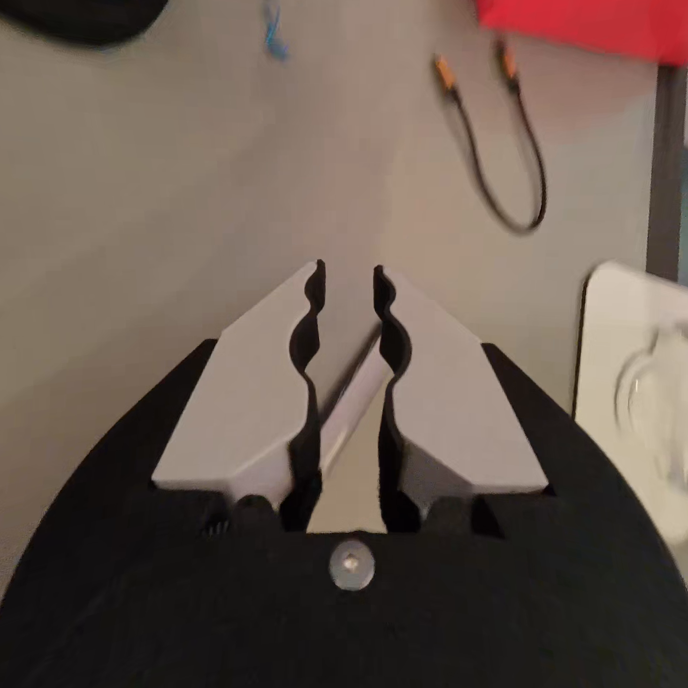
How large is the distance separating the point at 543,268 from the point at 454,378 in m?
0.27

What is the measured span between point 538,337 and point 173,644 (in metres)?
0.31

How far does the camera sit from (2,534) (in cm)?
19.4

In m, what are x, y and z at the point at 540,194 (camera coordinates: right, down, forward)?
(0.166, -0.127, 0.299)

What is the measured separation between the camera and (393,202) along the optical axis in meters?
0.26

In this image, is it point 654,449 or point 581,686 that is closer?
point 581,686

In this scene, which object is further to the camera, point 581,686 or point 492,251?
point 492,251

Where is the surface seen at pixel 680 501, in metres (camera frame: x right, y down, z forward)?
(0.312, 0.141, 0.358)

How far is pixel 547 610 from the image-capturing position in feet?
0.16

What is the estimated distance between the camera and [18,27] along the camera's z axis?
179mm

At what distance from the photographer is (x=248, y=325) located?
0.329ft

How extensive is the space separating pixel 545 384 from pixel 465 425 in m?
0.27

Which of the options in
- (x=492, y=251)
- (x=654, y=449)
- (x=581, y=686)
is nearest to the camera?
(x=581, y=686)

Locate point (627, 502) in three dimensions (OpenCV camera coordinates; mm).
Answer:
(46, 25, 63)

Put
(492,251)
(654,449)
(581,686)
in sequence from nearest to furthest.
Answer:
(581,686) → (492,251) → (654,449)

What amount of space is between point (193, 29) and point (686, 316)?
47.5 cm

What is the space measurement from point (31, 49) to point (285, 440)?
251mm

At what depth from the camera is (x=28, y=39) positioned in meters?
0.18

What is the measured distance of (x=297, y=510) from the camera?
0.783 ft

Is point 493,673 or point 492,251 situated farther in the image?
point 492,251

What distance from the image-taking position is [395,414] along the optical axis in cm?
7.7

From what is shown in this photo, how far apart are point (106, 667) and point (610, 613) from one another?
0.06m

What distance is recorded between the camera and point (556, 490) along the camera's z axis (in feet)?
0.21
